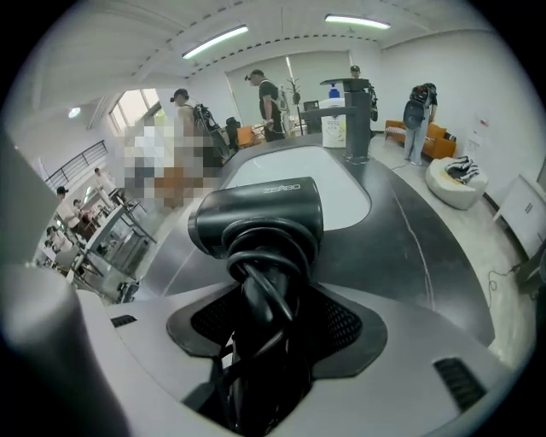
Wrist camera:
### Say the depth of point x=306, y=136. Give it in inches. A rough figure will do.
21

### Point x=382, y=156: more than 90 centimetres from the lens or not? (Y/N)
Y

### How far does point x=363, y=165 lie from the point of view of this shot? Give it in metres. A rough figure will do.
0.25

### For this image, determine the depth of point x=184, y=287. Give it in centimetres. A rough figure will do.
15

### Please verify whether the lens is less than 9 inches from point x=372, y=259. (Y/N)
Y

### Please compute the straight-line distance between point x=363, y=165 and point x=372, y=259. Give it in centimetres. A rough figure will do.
24

